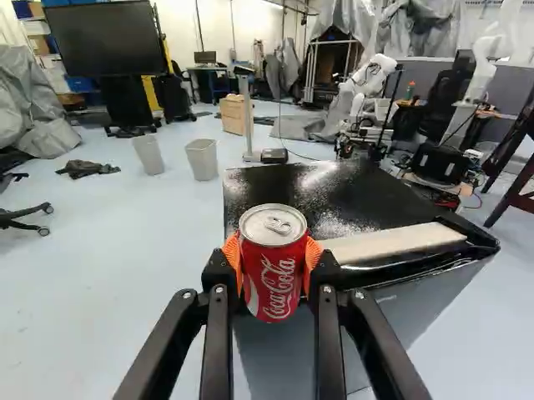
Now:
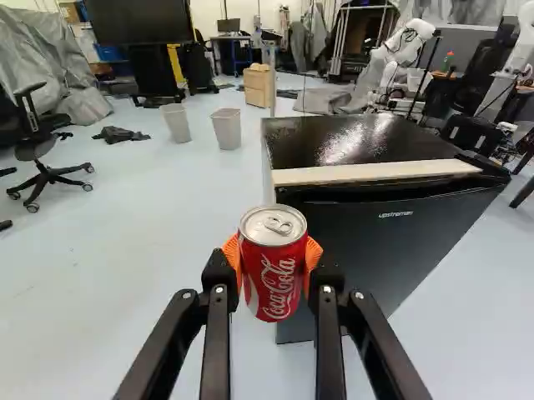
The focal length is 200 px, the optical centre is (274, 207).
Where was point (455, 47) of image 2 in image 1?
[417, 78]
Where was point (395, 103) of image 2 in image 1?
[366, 131]
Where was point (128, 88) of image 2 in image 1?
[100, 118]
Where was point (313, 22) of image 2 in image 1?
[285, 54]
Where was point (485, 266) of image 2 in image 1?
[470, 295]
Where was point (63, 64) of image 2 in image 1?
[28, 96]
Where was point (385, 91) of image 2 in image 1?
[355, 120]
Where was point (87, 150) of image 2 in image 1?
[46, 188]
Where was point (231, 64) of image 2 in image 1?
[209, 93]
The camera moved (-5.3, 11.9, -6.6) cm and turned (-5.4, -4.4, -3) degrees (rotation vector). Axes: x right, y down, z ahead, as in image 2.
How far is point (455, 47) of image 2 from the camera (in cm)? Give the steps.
Match in image 1: (417, 78)
Lens distortion: too large to triangulate
Estimated depth ≈ 244.5 cm
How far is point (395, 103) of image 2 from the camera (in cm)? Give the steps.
Match in image 1: (366, 131)
Lens distortion: small
Without the rotation = (366, 131) rotated by (5.4, 4.4, 3) degrees = (394, 111)
Disparity in y = 111 - 103 = 8 px, too small to triangulate
Estimated depth ≈ 206.0 cm
